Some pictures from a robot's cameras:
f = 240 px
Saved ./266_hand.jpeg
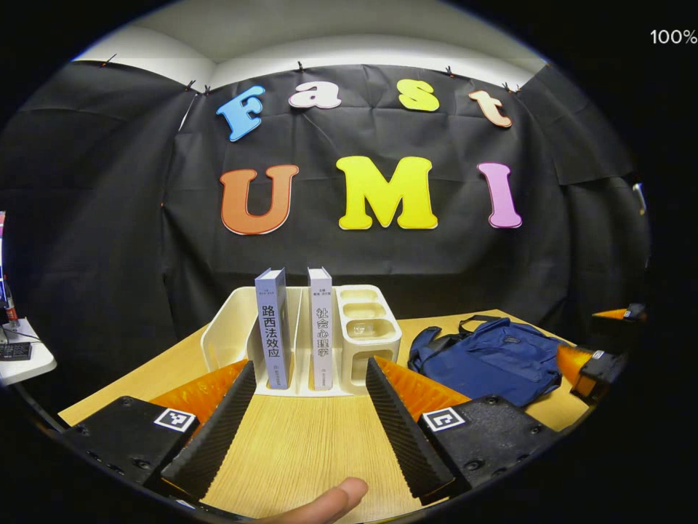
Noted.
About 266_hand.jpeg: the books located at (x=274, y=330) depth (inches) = 13.1
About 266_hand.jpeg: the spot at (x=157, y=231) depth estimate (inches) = 25.7
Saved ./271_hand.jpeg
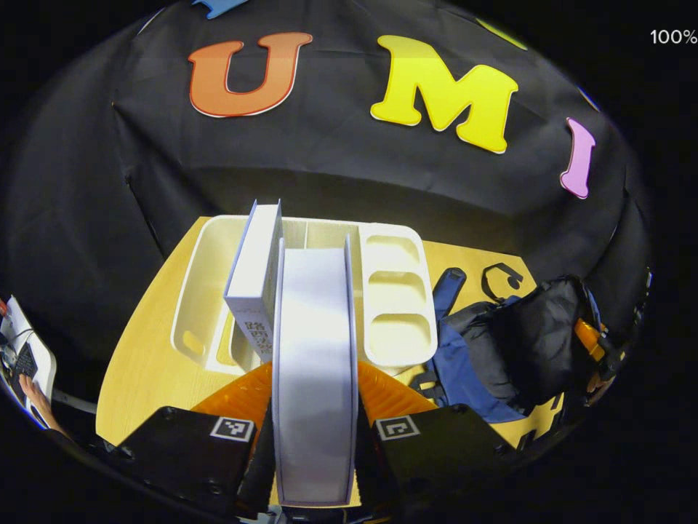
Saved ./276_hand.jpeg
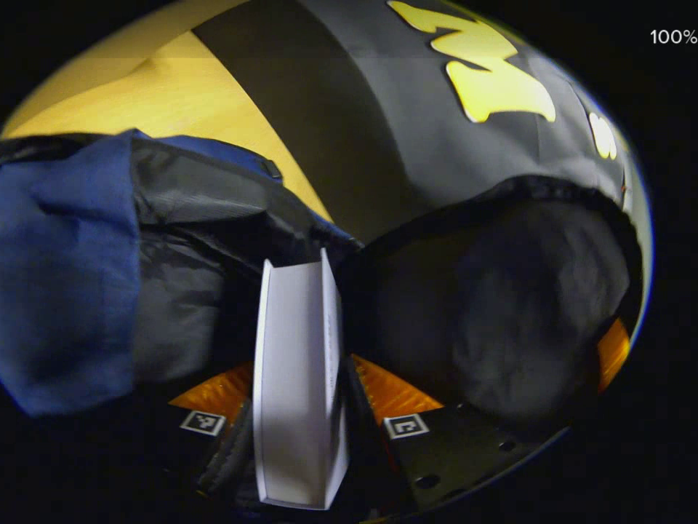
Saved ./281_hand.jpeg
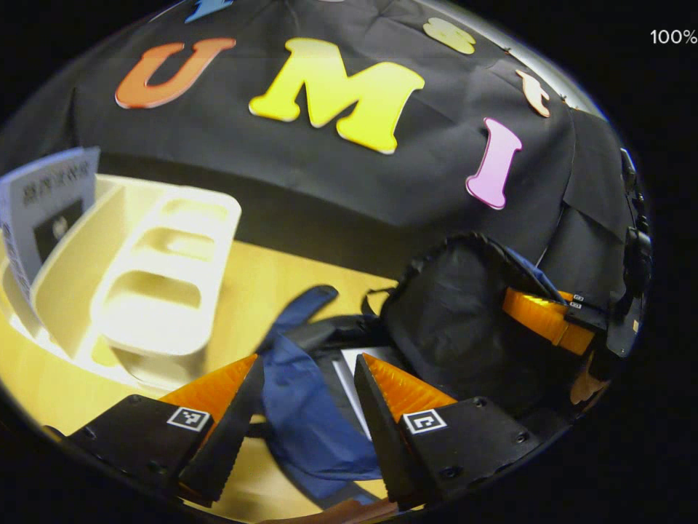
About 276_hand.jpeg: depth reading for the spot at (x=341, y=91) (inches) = 10.2
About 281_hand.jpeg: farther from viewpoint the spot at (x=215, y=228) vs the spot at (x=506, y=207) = spot at (x=506, y=207)
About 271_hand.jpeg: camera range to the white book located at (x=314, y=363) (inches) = 3.8
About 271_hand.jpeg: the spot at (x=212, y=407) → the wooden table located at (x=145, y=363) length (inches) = 16.6
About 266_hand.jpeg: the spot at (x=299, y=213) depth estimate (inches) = 29.9
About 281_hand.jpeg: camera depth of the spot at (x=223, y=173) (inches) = 16.0
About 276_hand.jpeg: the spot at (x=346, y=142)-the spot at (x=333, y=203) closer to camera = spot at (x=346, y=142)
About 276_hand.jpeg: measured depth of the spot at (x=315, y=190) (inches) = 16.8
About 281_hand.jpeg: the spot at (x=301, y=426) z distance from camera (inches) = 7.6
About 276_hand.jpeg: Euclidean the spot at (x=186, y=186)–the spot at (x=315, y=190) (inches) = 14.3
